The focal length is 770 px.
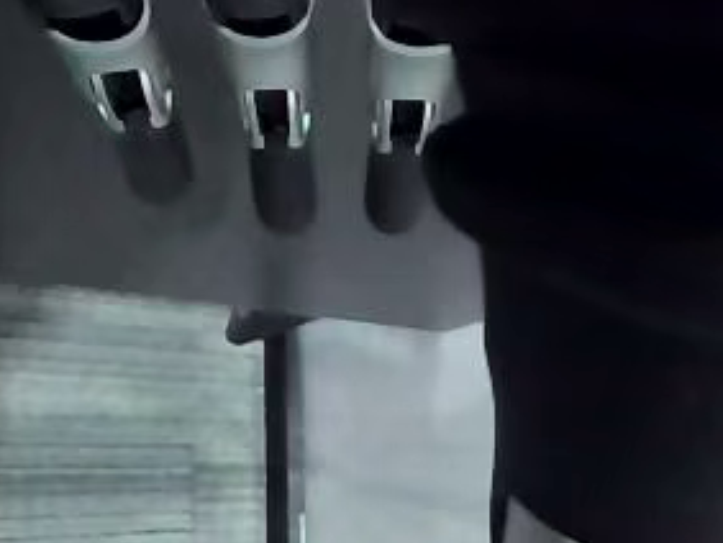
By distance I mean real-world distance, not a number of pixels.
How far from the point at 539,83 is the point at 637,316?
2.2cm

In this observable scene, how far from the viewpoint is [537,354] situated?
76 mm

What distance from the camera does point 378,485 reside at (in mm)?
586

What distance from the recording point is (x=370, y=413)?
0.599m

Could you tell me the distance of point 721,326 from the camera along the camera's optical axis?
0.057 metres

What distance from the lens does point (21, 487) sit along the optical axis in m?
0.641

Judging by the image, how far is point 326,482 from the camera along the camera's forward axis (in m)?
0.640

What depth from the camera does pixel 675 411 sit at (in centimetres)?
6.7

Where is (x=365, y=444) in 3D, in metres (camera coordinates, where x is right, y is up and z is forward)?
(0.004, -0.138, 0.602)

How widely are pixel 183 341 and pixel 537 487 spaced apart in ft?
2.282

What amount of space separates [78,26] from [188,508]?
66.4 cm

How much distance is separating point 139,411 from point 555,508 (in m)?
0.672

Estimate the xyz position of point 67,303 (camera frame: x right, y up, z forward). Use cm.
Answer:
(-25.5, -3.0, 70.3)

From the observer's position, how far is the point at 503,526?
10.2 cm

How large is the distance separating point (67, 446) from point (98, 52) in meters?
0.618

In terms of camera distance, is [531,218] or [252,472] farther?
[252,472]

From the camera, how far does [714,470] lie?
0.224ft

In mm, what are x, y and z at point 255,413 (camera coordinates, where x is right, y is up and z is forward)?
(-105, -144, 775)

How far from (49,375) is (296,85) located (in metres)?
0.611
